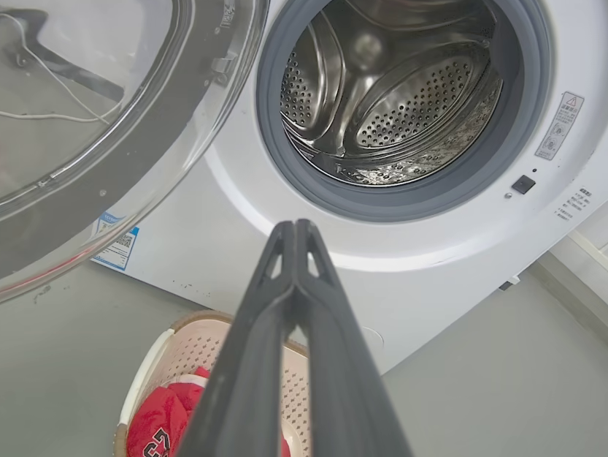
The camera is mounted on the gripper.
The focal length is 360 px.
Depth reading at the point at <452, 282> (inches)? Answer in a sentence.
The point at <452, 282> has a depth from the camera of 22.5 inches.

Range to the point at <544, 450> (inches)? Answer in a sentence.
The range from the camera to the point at <544, 450> is 34.3 inches.

Which one is farther, camera-wise: the point at <515, 88> or the point at <299, 374>? Answer in a sentence.
Of the point at <515, 88> and the point at <299, 374>, the one with the larger depth is the point at <299, 374>.

Can you tell how far the point at <559, 4> is from the camera (inches)? Answer in a sentence.
Seen from the camera, the point at <559, 4> lies at a depth of 13.9 inches.

From the camera's point of view, how much farther is the point at <593, 311> than the point at <325, 224> (inches)? Answer in a sentence.
The extra depth of the point at <593, 311> over the point at <325, 224> is 45.6 inches.

For the log: distance between the point at <559, 4> and the point at <544, 450> (inches)? Answer in a sentence.
The estimated distance from the point at <544, 450> to the point at <559, 4> is 38.7 inches.

What is the direct line distance between the point at <325, 224> and the point at <515, 88> (inches)? Answer in a sentence.
The direct distance between the point at <325, 224> and the point at <515, 88> works out to 11.8 inches.

